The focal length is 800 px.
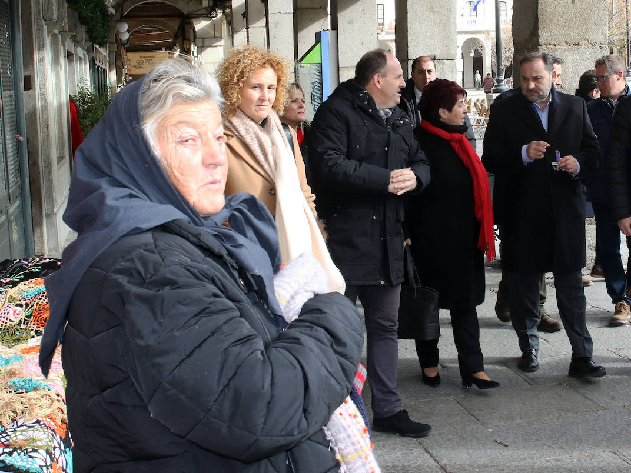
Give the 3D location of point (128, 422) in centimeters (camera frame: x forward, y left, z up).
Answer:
(149, 35, -35)

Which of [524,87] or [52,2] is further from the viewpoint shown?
[52,2]

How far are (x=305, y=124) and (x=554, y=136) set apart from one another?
2157 millimetres

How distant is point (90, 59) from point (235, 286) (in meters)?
18.2

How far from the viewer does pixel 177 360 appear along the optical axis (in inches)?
55.8

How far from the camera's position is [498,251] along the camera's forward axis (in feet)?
28.7

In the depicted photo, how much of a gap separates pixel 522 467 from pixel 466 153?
5.94 ft

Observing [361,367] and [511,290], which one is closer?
[361,367]

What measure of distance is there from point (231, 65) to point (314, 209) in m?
0.76

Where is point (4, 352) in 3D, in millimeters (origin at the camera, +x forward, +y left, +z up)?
(3216, 1233, -461)

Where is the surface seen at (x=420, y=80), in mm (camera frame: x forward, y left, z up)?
(6275, -831, 1232)

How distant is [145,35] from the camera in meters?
49.2

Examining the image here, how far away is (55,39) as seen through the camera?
1094 centimetres

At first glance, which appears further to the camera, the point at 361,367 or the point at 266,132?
the point at 266,132

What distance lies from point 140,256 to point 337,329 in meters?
0.42

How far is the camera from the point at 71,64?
45.0 ft

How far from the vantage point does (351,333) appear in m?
1.65

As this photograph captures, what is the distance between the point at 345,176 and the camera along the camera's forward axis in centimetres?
398

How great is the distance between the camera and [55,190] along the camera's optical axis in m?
9.38

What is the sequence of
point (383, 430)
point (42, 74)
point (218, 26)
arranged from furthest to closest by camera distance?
point (218, 26)
point (42, 74)
point (383, 430)

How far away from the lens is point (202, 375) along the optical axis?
1.42 meters

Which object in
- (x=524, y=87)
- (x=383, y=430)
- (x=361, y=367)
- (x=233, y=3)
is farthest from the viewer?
(x=233, y=3)

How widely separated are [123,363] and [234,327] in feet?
0.68
